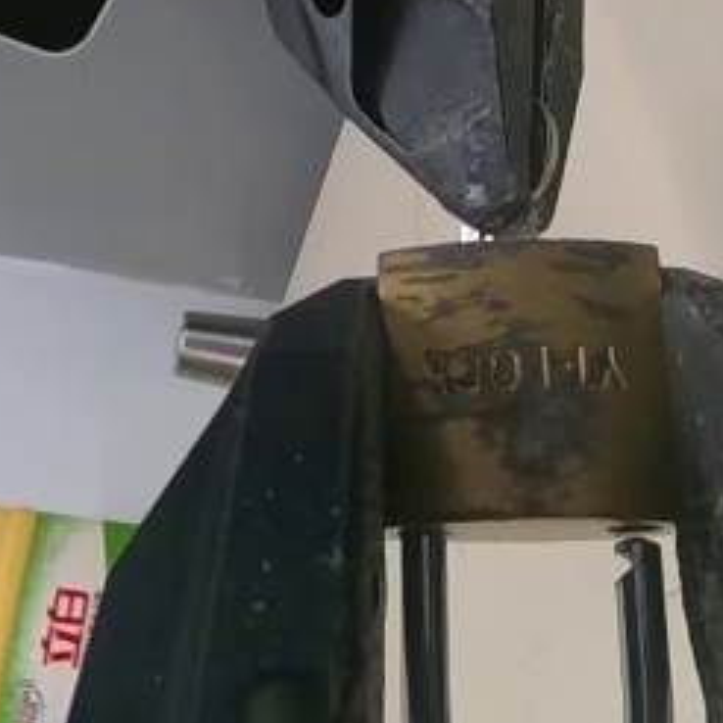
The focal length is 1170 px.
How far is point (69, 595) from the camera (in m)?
0.726
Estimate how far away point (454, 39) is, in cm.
10.7
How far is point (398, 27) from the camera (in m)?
0.111
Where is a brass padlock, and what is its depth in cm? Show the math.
Position in the image: (530, 398)
Opposite edges: (524, 241), (532, 526)
Size in the image = √((532 − 524)² + (526 − 241)²) = 285 px
Actual size ≈ 2.4 cm
Distance = focal length × actual size / size in the image = 1170 × 2.4 / 285 = 9.9 cm
